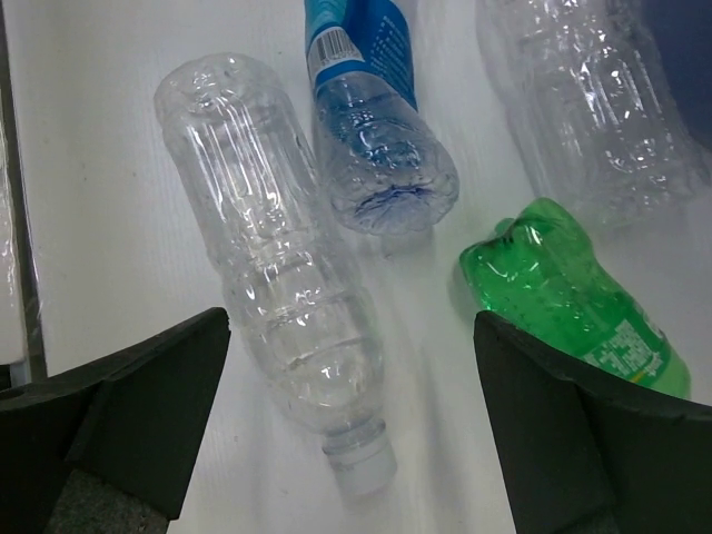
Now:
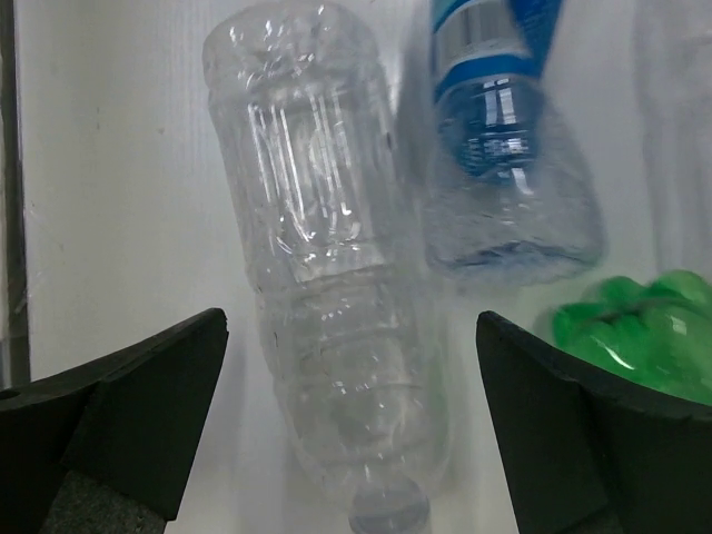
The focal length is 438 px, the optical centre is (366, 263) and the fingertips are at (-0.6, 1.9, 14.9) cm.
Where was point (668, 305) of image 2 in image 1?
[529, 222]
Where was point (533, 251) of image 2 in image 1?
[405, 193]
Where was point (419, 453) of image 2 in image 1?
[373, 389]
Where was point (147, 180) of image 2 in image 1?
[127, 213]
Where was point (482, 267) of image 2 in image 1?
[379, 216]
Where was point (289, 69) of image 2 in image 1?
[214, 102]
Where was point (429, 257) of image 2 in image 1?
[334, 213]
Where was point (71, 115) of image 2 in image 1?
[63, 173]
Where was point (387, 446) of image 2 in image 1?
[352, 395]
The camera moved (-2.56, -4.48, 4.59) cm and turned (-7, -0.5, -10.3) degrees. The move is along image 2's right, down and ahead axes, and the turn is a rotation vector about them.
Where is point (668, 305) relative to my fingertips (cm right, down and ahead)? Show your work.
Same point in image 1: (529, 222)
Lens distortion: small
With the camera's turn undone = (529, 222) rotated by (7, 0.5, 10.3) degrees = (545, 198)
Shift in x = 545 - 668 = -123 px
Pixels from centre = 545 - 366 = 179 px
Depth = (focal length * move right - pixels from centre * move ahead) / shift = (438 * (-2.56) - 179 * 4.59) / (-123) = (-1121.28 - 821.61) / (-123) = -1942.89 / (-123) = 15.8 cm
Right of the camera: about 11.1 cm
Down from the camera: about 1.5 cm
Offset = (right, down, depth) - fingertips = (11.1, 1.5, 15.8) - (-0.6, 1.9, 14.9) = (11.7, -0.4, 0.9) cm
Between the fingers? no
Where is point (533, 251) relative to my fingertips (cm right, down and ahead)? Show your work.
Same point in image 1: (405, 193)
Lens distortion: small
With the camera's turn undone = (405, 193) rotated by (7, 0.5, 10.3) degrees = (427, 146)
Shift in x = 427 - 533 = -106 px
Pixels from centre = 427 - 366 = 61 px
Depth = (focal length * move right - pixels from centre * move ahead) / shift = (438 * (-2.56) - 61 * 4.59) / (-106) = (-1121.28 - 279.99) / (-106) = -1401.27 / (-106) = 13.2 cm
Right of the camera = (x - centre x) * depth / focal length = (533 - 366) * 13.2 / 438 = 5.0 cm
Down from the camera = (y - centre y) * depth / focal length = (251 - 263) * 13.2 / 438 = -0.4 cm
Offset = (right, down, depth) - fingertips = (5.0, -0.4, 13.2) - (-0.6, 1.9, 14.9) = (5.6, -2.3, -1.7) cm
Between the fingers? no
